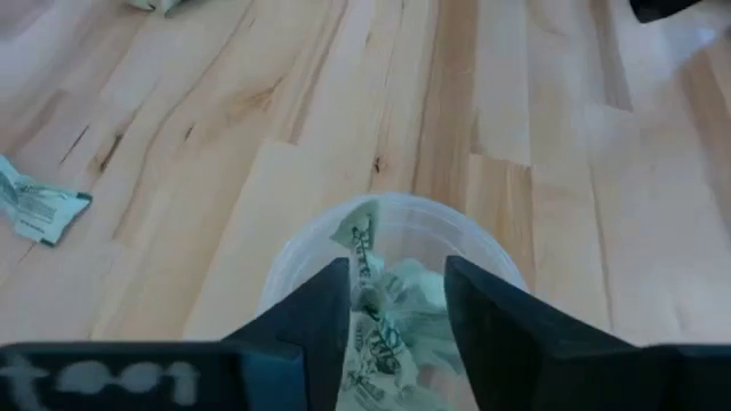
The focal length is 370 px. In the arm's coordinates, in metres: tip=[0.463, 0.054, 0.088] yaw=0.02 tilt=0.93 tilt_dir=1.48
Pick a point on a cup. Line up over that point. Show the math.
Cup: at (394, 244)
Going straight down, the gripper lands at: (363, 342)
Offset right in the image ~ 0.011 m
Offset up in the image ~ 0.038 m
Image right, in the arm's axes = (cos(yaw), sin(yaw)) = (cos(0.02), sin(0.02)) = (1.000, 0.020)
Image up, in the arm's axes = (-sin(yaw), cos(yaw)) = (-0.020, 1.000)
Move = offset right * image right + offset up * image up = 0.011 * (1.000, 0.020) + 0.038 * (-0.020, 1.000) = (0.010, 0.038) m
Goal = tip + move = (0.463, 0.054) + (0.010, 0.038) = (0.473, 0.092) m
Length of the move = sqrt(0.010**2 + 0.038**2) = 0.039 m
Lined up before the move (within 0.02 m)? 0.039 >= 0.02, so no
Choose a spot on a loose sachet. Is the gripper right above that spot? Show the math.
Loose sachet: at (34, 206)
Going straight down, the gripper lands at: (363, 342)
Offset right in the image ~ -0.171 m
Offset up in the image ~ 0.058 m
Image right, in the arm's axes = (cos(yaw), sin(yaw)) = (cos(0.02), sin(0.02)) = (1.000, 0.020)
Image up, in the arm's axes = (-sin(yaw), cos(yaw)) = (-0.020, 1.000)
Move = offset right * image right + offset up * image up = -0.171 * (1.000, 0.020) + 0.058 * (-0.020, 1.000) = (-0.172, 0.055) m
Goal = tip + move = (0.463, 0.054) + (-0.172, 0.055) = (0.291, 0.109) m
Length of the move = sqrt((-0.172)**2 + 0.055**2) = 0.181 m
Lined up (within 0.02 m)? 0.181 >= 0.02, so no
